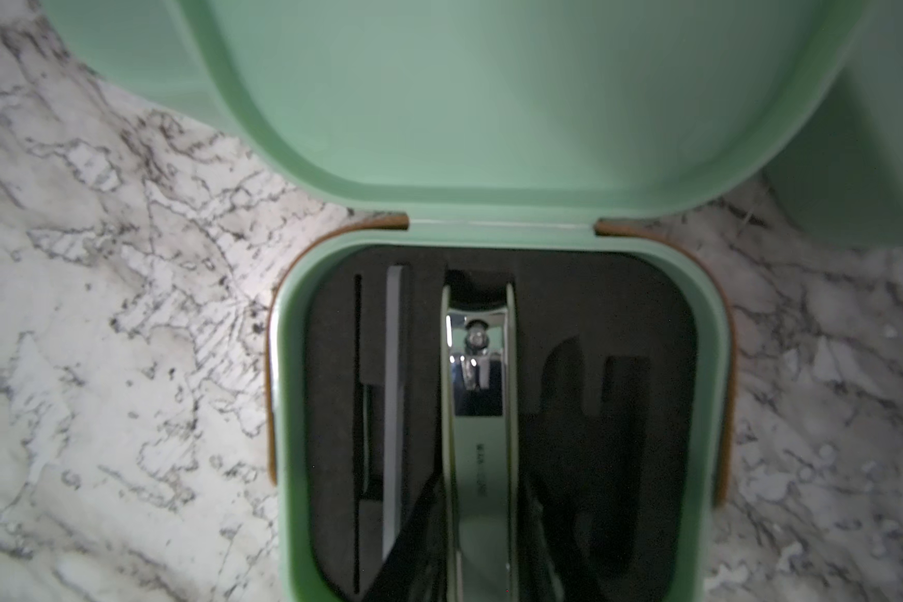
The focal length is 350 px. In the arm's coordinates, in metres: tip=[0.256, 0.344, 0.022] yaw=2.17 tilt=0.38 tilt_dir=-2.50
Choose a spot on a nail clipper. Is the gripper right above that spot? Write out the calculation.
Nail clipper: pixel (479, 376)
Where the gripper would land: (487, 501)
Error right in the image ~ -0.003 m
Error up in the image ~ 0.035 m
Image right, in the arm's axes = (cos(yaw), sin(yaw)) = (cos(2.17), sin(2.17)) = (-0.564, 0.826)
Image up, in the arm's axes = (-sin(yaw), cos(yaw)) = (-0.826, -0.564)
Move = error right * image right + error up * image up = -0.003 * (-0.564, 0.826) + 0.035 * (-0.826, -0.564) = (-0.027, -0.022) m
New position = tip + move = (0.256, 0.344) + (-0.027, -0.022) = (0.229, 0.322) m
Length of the move = sqrt((-0.027)**2 + (-0.022)**2) = 0.035 m
Lined up (within 0.02 m)? 0.035 >= 0.02, so no
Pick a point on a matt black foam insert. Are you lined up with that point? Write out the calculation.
Matt black foam insert: pixel (591, 301)
Where the gripper would land: (487, 501)
Error right in the image ~ 0.026 m
Error up in the image ~ 0.052 m
Image right, in the arm's axes = (cos(yaw), sin(yaw)) = (cos(2.17), sin(2.17)) = (-0.564, 0.826)
Image up, in the arm's axes = (-sin(yaw), cos(yaw)) = (-0.826, -0.564)
Move = error right * image right + error up * image up = 0.026 * (-0.564, 0.826) + 0.052 * (-0.826, -0.564) = (-0.058, -0.008) m
New position = tip + move = (0.256, 0.344) + (-0.058, -0.008) = (0.198, 0.336) m
Length of the move = sqrt((-0.058)**2 + (-0.008)**2) = 0.059 m
Lined up (within 0.02 m)? 0.059 >= 0.02, so no
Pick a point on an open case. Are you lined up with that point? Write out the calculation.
Open case: pixel (711, 376)
Where the gripper would land: (487, 501)
Error right in the image ~ 0.058 m
Error up in the image ~ 0.033 m
Image right, in the arm's axes = (cos(yaw), sin(yaw)) = (cos(2.17), sin(2.17)) = (-0.564, 0.826)
Image up, in the arm's axes = (-sin(yaw), cos(yaw)) = (-0.826, -0.564)
Move = error right * image right + error up * image up = 0.058 * (-0.564, 0.826) + 0.033 * (-0.826, -0.564) = (-0.060, 0.029) m
New position = tip + move = (0.256, 0.344) + (-0.060, 0.029) = (0.196, 0.373) m
Length of the move = sqrt((-0.060)**2 + 0.029**2) = 0.067 m
Lined up (within 0.02 m)? 0.067 >= 0.02, so no
